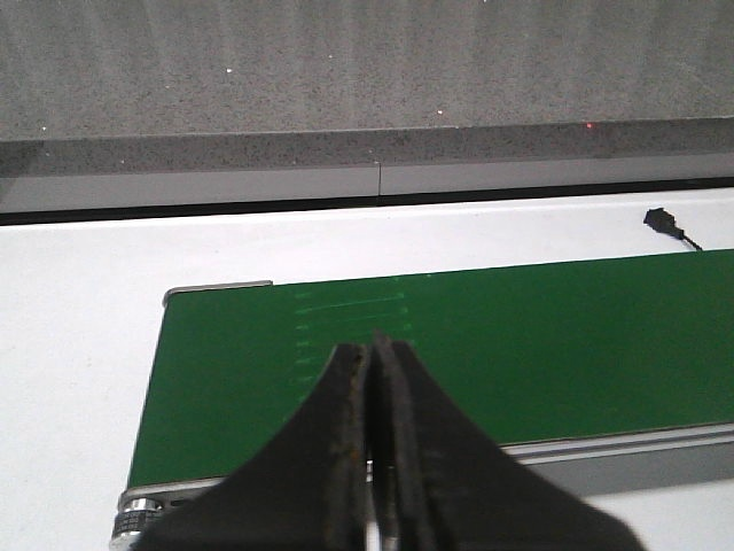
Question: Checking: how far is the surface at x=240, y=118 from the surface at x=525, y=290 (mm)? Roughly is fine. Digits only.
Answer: 330

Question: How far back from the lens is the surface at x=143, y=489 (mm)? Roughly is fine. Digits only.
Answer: 302

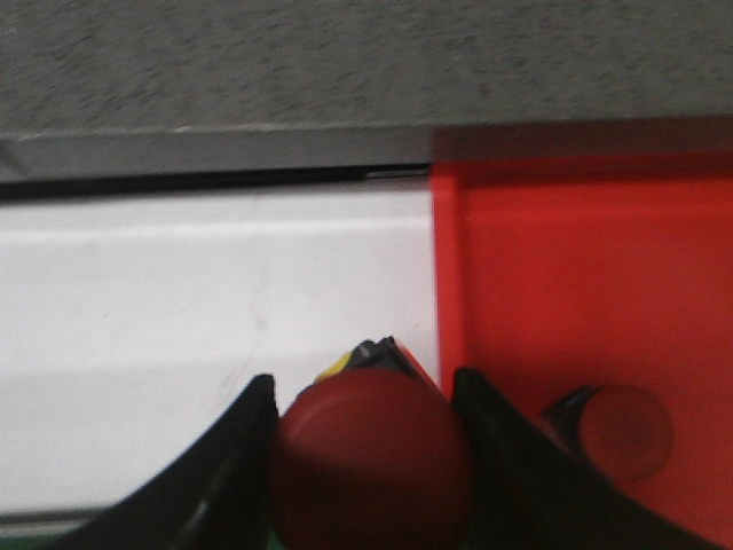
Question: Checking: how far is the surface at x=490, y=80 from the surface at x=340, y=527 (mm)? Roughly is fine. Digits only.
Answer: 231

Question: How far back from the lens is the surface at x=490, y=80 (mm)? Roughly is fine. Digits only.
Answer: 269

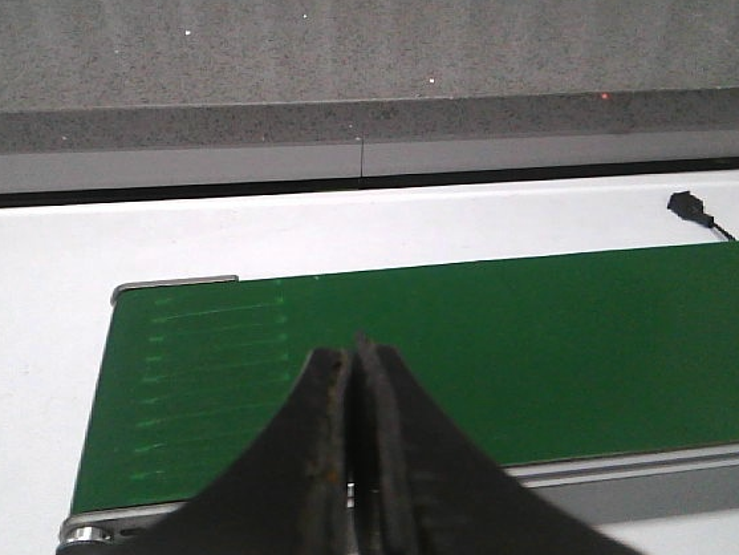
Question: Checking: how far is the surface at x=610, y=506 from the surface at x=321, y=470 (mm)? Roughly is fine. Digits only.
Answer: 358

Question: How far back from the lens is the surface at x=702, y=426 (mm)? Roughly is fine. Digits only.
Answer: 353

